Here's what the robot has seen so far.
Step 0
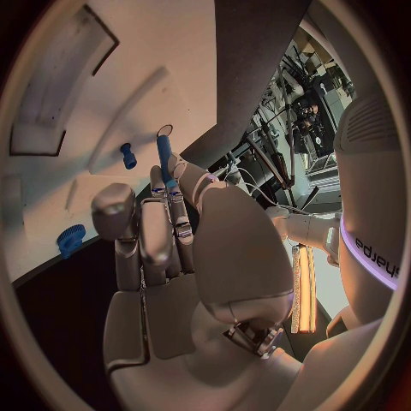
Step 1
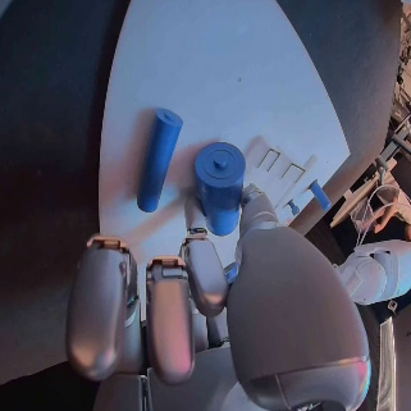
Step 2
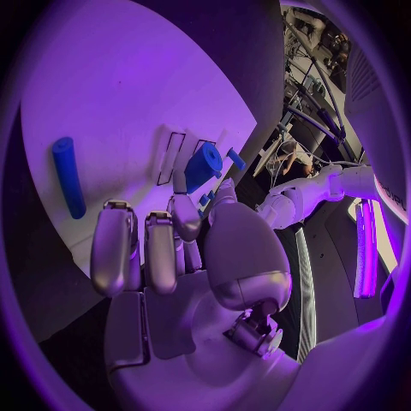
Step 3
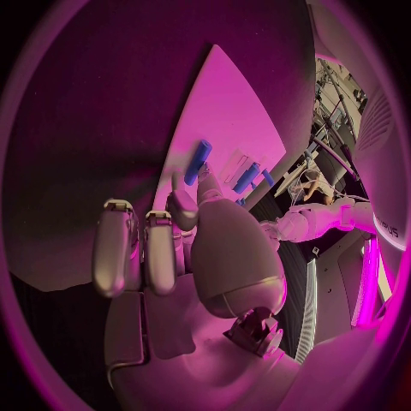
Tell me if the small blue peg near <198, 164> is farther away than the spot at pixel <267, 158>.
no
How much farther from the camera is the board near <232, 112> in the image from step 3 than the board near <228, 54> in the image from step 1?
3.2 cm
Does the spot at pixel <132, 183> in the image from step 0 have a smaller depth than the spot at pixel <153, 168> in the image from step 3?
no
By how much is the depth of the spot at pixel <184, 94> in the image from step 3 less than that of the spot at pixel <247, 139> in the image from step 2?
22.6 cm
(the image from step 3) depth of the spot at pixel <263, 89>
10.6 cm
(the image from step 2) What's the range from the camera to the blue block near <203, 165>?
12.2 cm
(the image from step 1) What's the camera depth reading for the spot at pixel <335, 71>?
11.5 cm
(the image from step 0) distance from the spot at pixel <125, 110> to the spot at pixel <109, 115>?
1.4 cm
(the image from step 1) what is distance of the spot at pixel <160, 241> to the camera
16.4 cm
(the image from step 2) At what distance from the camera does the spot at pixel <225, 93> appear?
12.0 cm
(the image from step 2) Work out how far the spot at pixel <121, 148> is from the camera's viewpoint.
7.6 cm
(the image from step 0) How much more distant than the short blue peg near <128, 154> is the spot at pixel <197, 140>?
13.7 cm
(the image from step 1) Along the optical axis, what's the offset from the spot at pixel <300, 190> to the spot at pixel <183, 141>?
-13.7 cm
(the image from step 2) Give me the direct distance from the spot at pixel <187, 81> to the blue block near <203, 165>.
7.0 cm
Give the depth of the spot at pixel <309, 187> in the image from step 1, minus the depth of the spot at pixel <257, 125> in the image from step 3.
10.3 cm
